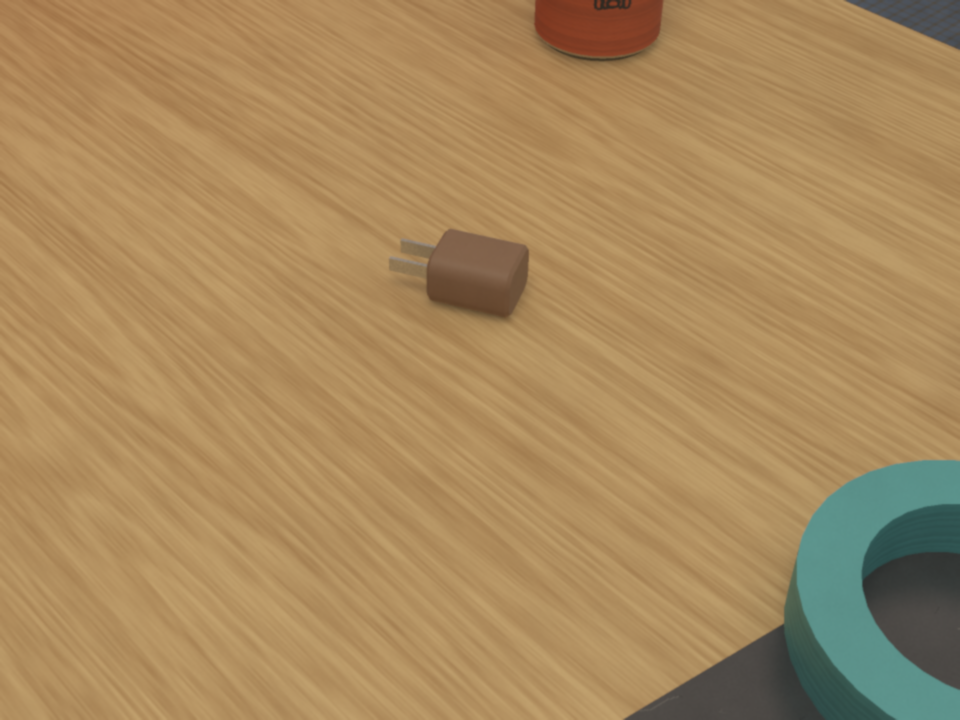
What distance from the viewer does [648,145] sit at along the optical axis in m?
0.641

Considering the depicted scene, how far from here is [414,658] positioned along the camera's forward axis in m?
0.424

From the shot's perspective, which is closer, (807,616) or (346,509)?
(807,616)

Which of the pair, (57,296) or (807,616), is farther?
(57,296)

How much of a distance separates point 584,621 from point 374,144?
0.286 meters

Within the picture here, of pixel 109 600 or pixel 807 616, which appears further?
pixel 109 600

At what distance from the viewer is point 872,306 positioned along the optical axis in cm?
55.5

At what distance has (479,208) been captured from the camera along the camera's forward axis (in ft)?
1.975

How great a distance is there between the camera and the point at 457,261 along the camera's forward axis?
53.7cm

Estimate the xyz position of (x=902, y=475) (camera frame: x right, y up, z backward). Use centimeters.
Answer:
(14.0, -3.8, -45.1)

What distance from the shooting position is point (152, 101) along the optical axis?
664 millimetres

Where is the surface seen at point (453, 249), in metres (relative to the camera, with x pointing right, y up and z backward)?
(-0.011, 0.044, -0.542)

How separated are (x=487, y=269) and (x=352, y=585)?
0.483ft

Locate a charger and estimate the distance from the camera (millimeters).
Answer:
[469, 271], 535 millimeters

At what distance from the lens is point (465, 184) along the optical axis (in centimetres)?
61.6

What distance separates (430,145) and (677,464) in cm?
22.5

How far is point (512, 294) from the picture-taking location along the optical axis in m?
0.539

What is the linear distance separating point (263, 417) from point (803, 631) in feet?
0.683
